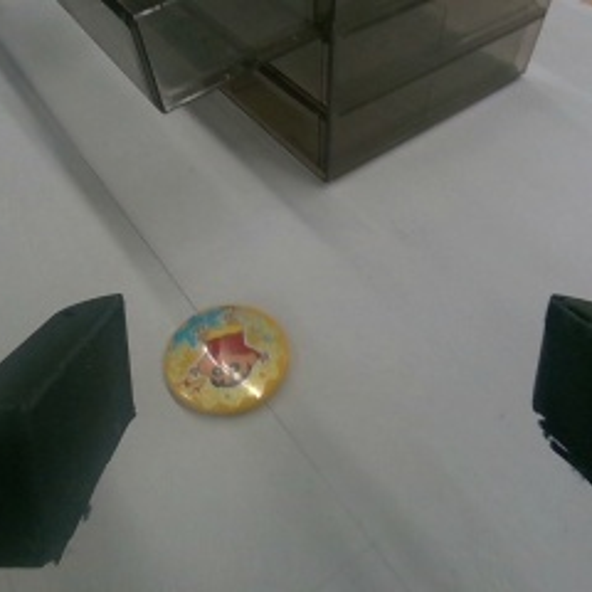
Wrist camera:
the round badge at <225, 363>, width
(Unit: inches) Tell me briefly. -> 1.7 inches wide.
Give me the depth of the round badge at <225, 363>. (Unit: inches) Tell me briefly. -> Its depth is about 7.3 inches.
